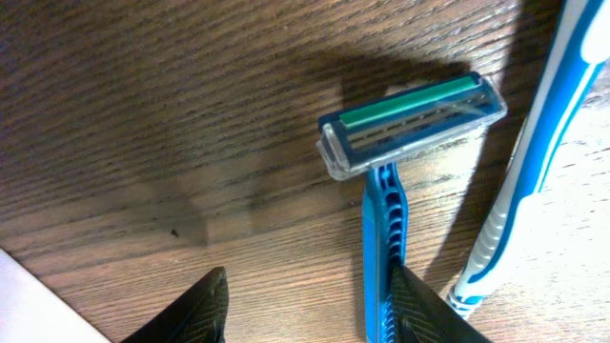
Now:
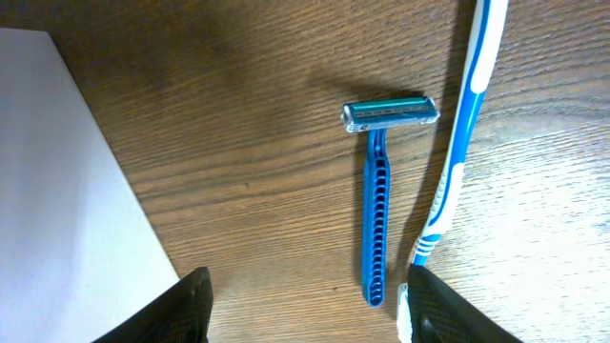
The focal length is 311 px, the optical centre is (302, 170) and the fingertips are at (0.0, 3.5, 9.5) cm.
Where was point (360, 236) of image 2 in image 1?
[359, 287]
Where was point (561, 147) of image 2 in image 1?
out of view
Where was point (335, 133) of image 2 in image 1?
[304, 148]
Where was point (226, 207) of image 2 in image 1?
[151, 262]
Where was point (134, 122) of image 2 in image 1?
out of view
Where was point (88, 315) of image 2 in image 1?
out of view
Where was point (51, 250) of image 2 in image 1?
out of view
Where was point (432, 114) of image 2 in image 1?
[492, 111]
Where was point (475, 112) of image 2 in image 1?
[581, 99]
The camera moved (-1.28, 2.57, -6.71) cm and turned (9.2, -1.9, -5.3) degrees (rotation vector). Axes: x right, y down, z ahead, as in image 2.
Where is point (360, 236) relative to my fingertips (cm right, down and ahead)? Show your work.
Match in image 1: (359, 287)
Lens distortion: small
With the camera's turn undone = (359, 287) rotated by (-9.2, 1.9, 5.3) degrees = (360, 355)
Parallax in y = 355 - 236 = 119 px
Pixels from centre = 355 - 170 = 185 px
Depth = (focal length * move down - pixels from centre * move ahead) / parallax = (311 * 2.57 - 185 * (-6.71)) / 119 = (799.27 - (-1241.35)) / 119 = 2040.62 / 119 = 17.1 cm
Right of the camera = (x - centre x) * depth / focal length = (360 - 302) * 17.1 / 311 = 3.2 cm
Down from the camera = (y - centre y) * depth / focal length = (236 - 170) * 17.1 / 311 = 3.6 cm
Offset = (right, down, depth) - fingertips = (3.2, 3.6, 17.1) - (0.0, 3.5, 9.5) = (3.2, 0.1, 7.6) cm
Is that point where the fingertips would close? no
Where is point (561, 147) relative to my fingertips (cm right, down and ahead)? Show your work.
Match in image 1: out of view, so can't triangulate
Depth ~ 13.8 cm
Right of the camera ~ 11.7 cm
Down from the camera ~ -1.1 cm
Offset = (right, down, depth) - fingertips = (11.7, -1.1, 13.8) - (0.0, 3.5, 9.5) = (11.7, -4.6, 4.3) cm
Is that point where the fingertips would close? no
